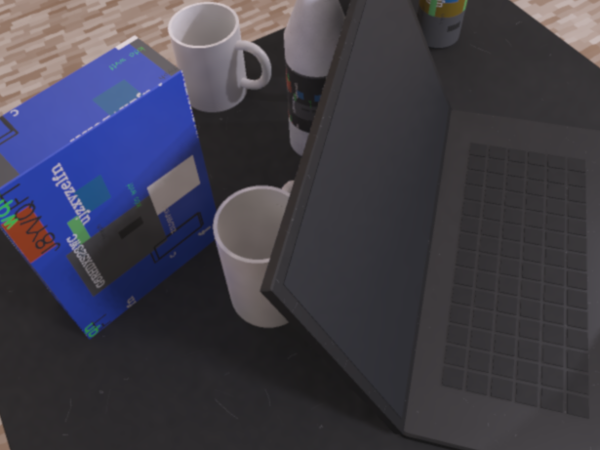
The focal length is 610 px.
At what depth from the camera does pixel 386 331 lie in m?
0.458

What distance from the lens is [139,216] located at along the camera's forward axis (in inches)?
18.99

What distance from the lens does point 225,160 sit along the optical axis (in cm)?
64.7

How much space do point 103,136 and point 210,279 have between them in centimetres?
20.3

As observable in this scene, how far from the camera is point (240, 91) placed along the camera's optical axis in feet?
2.249

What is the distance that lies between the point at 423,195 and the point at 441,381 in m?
0.165

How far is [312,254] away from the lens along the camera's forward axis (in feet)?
1.200

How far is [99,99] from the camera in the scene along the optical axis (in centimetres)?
40.8

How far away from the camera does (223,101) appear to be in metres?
0.677

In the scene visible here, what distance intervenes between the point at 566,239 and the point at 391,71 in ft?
0.743

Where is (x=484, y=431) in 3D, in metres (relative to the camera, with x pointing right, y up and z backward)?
(0.141, -0.159, -0.473)

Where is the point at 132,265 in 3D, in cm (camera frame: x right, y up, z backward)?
(-14.4, -3.5, -51.6)

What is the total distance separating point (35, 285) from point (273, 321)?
0.763 feet

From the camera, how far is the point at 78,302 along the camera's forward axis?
1.612 ft

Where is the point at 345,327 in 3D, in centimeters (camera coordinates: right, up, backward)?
(3.0, -6.7, -39.8)

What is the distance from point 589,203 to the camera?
1.933 ft

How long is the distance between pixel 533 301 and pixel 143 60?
14.81 inches
